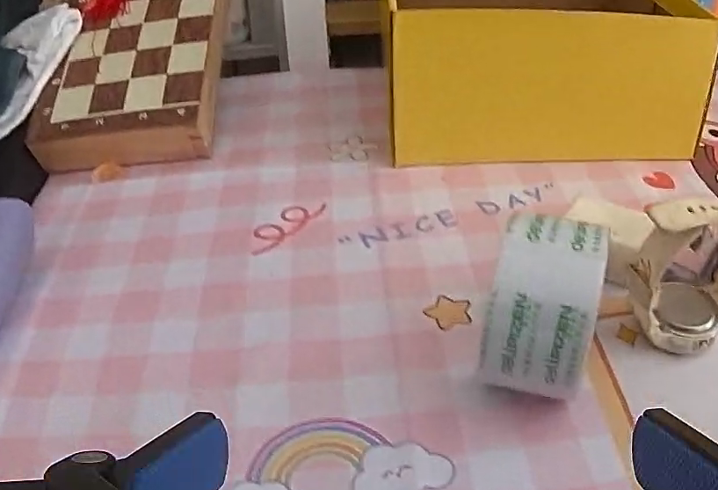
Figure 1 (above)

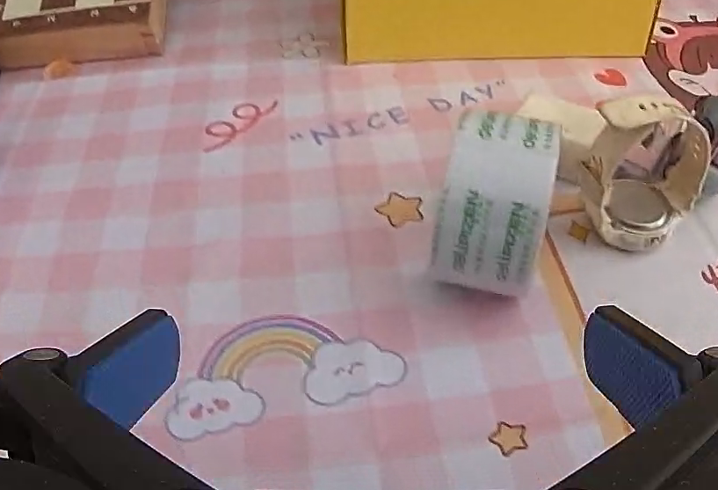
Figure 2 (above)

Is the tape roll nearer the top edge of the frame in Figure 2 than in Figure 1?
yes

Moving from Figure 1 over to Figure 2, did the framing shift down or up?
down

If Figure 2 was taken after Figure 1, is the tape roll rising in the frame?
yes

